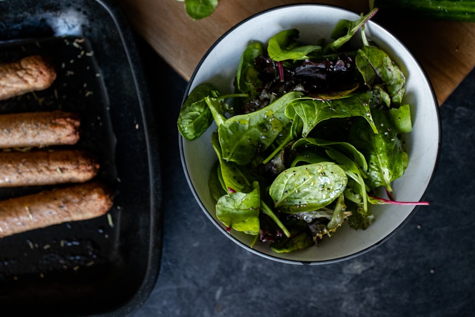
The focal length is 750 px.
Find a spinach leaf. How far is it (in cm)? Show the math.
Pixel: (330, 110)
Edges: (286, 115), (369, 106)
Span in the image = sqrt((369 - 286)**2 + (115 - 106)**2) = 83 px
Actual span ~ 5.5 cm
Depth = focal length * actual span / span in the image = 750 * 5.5 / 83 = 49.7 cm
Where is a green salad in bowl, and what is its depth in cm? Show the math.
Pixel: (308, 133)
Edges: (178, 125), (438, 140)
Span in the image = sqrt((438 - 178)**2 + (140 - 125)**2) = 260 px
Actual span ~ 18.2 cm
Depth = focal length * actual span / span in the image = 750 * 18.2 / 260 = 52.5 cm
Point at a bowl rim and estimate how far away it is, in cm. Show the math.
Pixel: (279, 258)
Edges: (241, 21), (366, 251)
Span in the image = sqrt((366 - 241)**2 + (251 - 21)**2) = 262 px
Actual span ~ 18.2 cm
Depth = focal length * actual span / span in the image = 750 * 18.2 / 262 = 52.1 cm
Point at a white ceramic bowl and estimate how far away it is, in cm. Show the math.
Pixel: (414, 142)
Edges: (220, 37), (410, 212)
Span in the image = sqrt((410 - 220)**2 + (212 - 37)**2) = 258 px
Actual span ~ 18.4 cm
Depth = focal length * actual span / span in the image = 750 * 18.4 / 258 = 53.5 cm
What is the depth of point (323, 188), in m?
0.501
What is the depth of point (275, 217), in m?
0.518
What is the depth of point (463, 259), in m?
0.679
